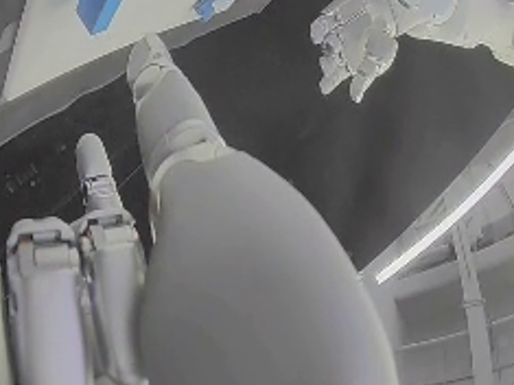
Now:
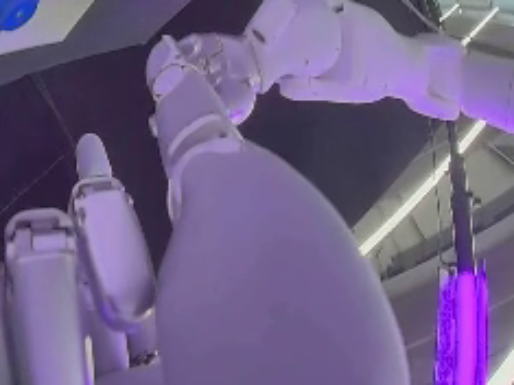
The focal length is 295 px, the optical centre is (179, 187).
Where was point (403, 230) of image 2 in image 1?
[493, 199]
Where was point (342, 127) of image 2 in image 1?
[438, 86]
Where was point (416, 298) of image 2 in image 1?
[506, 271]
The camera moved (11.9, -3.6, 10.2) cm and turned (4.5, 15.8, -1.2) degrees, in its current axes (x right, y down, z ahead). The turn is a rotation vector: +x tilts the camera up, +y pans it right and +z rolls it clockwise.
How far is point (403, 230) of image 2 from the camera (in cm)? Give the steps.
In image 1: (493, 199)
Lens distortion: too large to triangulate
Depth ≈ 257.1 cm
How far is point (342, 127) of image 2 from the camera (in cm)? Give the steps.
In image 1: (438, 86)
Lens distortion: too large to triangulate
Depth ≈ 110.8 cm
